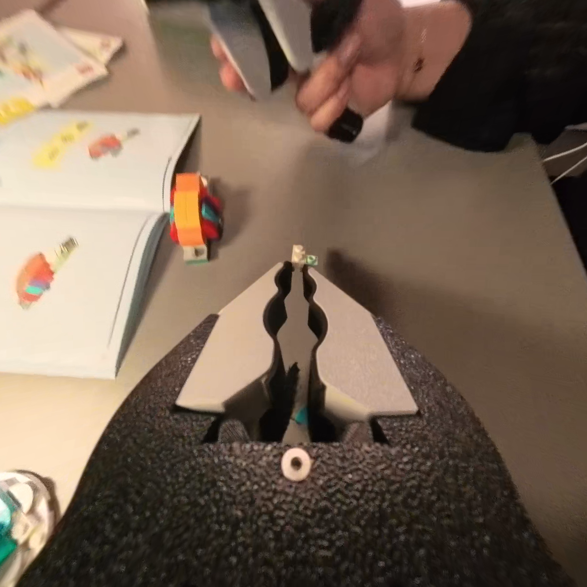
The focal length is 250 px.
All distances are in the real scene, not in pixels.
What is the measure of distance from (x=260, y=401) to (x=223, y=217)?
163mm

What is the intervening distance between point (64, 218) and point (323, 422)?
232 mm

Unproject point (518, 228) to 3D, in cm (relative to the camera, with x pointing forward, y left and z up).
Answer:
(18.9, -17.2, 5.0)

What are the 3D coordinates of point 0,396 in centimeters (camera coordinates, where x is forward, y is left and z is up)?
(14.5, 17.3, -6.1)

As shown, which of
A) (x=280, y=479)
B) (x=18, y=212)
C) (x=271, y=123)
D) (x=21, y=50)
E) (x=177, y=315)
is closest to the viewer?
(x=280, y=479)

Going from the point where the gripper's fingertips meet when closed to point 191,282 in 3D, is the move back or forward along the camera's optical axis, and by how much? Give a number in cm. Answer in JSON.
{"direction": "forward", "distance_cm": 2.2}

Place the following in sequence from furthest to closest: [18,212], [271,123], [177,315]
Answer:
[271,123] → [18,212] → [177,315]

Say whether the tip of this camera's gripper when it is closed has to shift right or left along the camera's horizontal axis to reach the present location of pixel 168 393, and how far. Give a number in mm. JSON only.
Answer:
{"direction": "left", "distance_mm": 34}

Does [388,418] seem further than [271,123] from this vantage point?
No

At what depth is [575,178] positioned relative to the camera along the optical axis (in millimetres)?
201

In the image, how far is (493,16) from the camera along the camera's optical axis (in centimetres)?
17.5

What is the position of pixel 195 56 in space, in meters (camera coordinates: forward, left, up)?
(0.291, 0.116, 0.280)

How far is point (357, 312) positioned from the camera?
0.097 metres

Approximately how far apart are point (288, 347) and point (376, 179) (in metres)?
0.161

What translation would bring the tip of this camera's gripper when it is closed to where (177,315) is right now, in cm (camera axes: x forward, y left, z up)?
(1.2, 7.8, -3.0)

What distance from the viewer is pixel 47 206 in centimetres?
19.9

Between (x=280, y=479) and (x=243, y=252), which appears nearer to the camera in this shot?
(x=280, y=479)

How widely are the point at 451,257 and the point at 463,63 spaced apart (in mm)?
150

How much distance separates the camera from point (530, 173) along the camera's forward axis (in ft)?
0.692

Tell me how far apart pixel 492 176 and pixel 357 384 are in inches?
9.53

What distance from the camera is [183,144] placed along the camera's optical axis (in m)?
0.216

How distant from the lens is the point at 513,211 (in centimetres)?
19.5

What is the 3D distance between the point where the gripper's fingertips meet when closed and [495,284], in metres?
0.141

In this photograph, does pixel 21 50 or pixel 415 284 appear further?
pixel 21 50

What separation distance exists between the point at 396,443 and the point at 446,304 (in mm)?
137

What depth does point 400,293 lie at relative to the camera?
0.554 ft

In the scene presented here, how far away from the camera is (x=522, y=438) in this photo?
134 mm
